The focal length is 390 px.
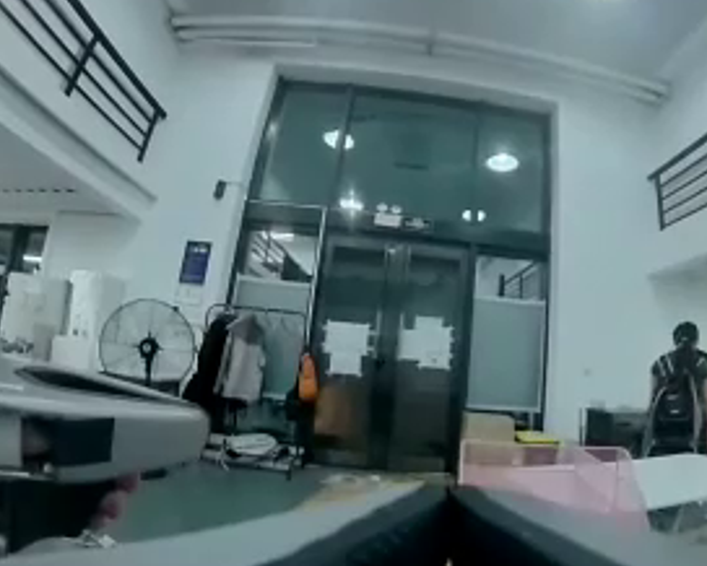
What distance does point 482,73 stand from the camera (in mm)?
4316

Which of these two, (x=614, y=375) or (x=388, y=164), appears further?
(x=388, y=164)

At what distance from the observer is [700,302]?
3509 millimetres

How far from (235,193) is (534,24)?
12.902ft

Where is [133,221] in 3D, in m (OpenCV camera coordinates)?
(-2.499, -0.684, 4.370)

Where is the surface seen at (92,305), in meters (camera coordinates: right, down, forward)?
(-2.682, 0.202, 3.858)

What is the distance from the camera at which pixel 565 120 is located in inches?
161.94

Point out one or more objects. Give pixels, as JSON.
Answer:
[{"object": "organizer", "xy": [554, 466]}]

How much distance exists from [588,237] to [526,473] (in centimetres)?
402.5

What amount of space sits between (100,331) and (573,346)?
15.999ft

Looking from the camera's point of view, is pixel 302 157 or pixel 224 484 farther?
pixel 302 157

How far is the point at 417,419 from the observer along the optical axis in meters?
3.889

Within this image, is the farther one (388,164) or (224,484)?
(388,164)

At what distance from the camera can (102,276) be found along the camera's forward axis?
12.903 ft

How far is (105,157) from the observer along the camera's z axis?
3.608m

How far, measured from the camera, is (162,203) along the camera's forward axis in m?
4.374

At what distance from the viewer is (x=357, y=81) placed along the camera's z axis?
4677 mm

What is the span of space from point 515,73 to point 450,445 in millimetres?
4496
